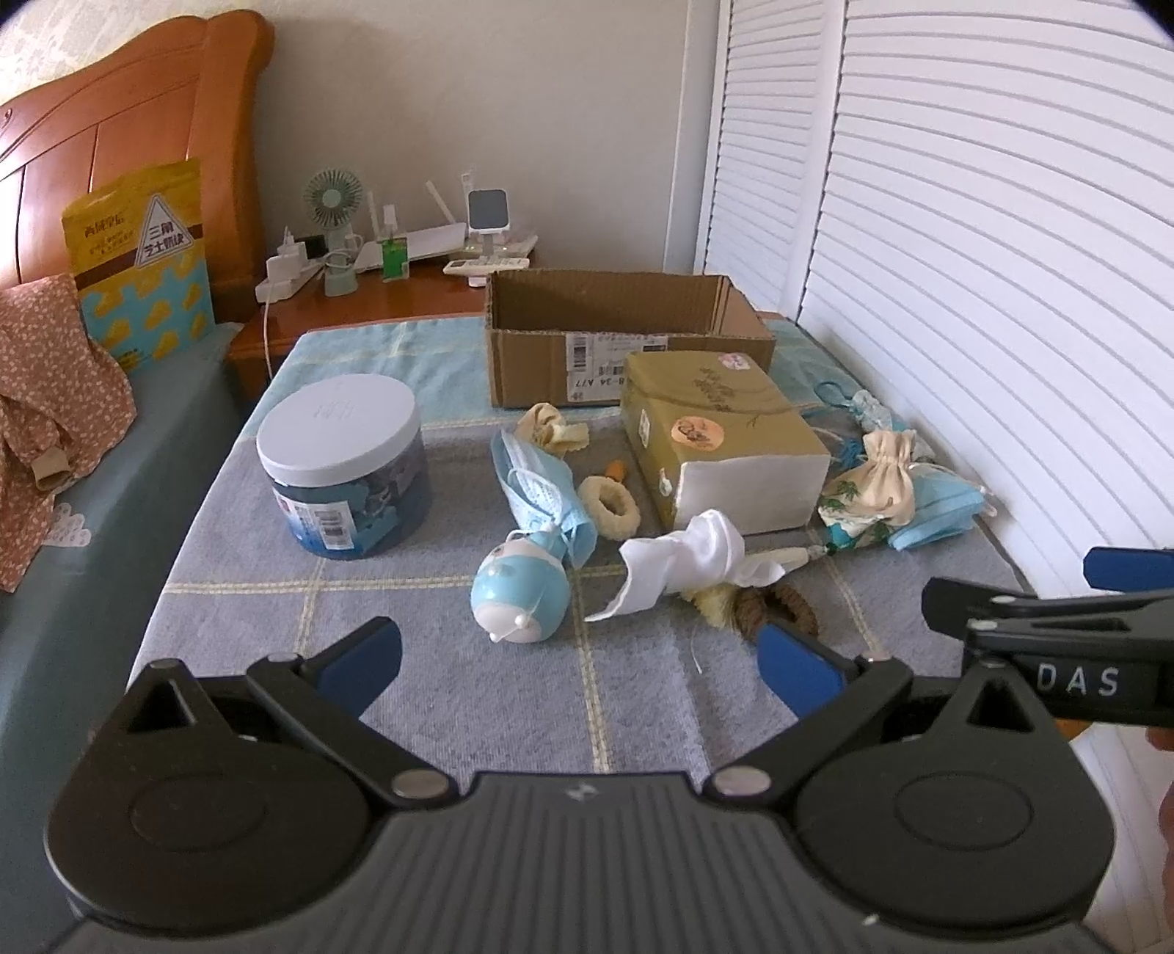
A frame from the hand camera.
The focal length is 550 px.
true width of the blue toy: 0.05 m.
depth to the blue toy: 0.24 m.
